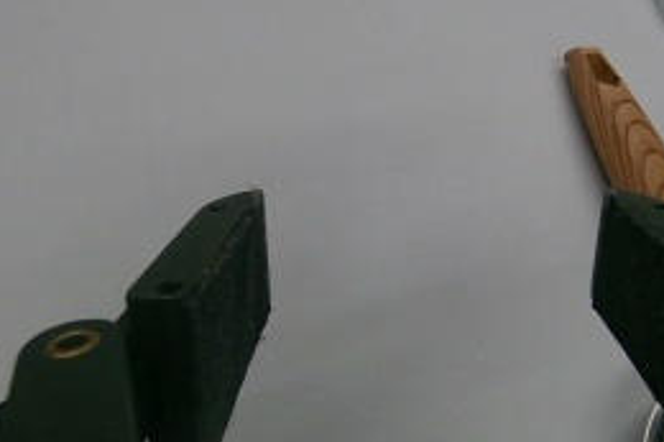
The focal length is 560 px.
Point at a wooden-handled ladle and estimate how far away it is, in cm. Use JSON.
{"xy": [634, 141], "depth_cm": 18.4}
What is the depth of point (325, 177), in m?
0.186
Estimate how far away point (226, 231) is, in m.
0.085
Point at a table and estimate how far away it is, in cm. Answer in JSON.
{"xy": [218, 44], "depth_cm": 22.3}
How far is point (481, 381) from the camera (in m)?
0.147
